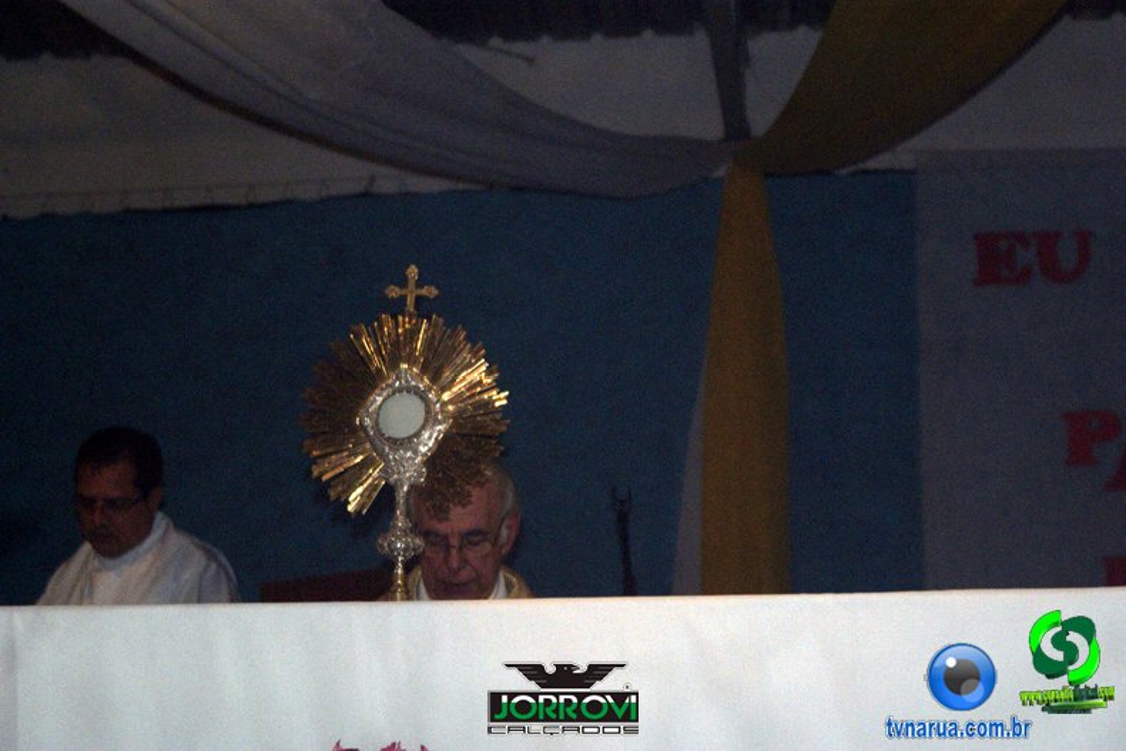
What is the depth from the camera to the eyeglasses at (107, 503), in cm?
646.0
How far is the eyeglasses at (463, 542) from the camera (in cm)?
536.7
